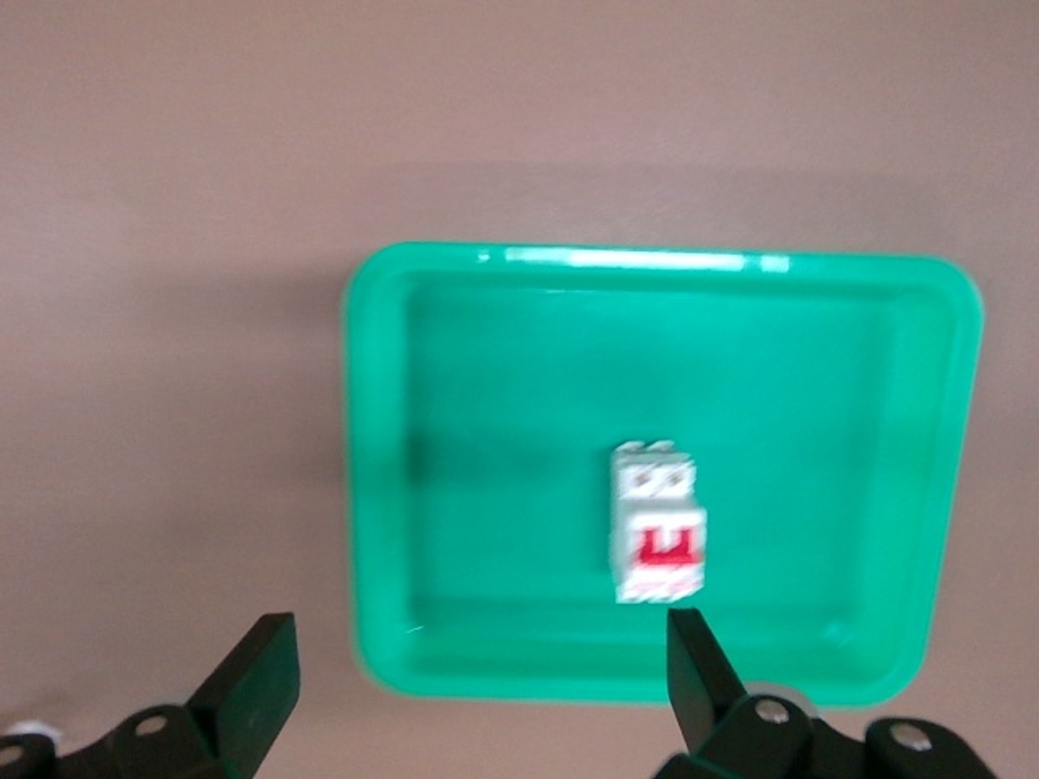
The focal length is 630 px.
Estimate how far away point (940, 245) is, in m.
0.34
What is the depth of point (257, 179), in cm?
33.7
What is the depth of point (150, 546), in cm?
38.4
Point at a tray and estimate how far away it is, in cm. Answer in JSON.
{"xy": [486, 406], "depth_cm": 36.2}
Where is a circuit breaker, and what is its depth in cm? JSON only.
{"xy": [658, 525], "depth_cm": 31.0}
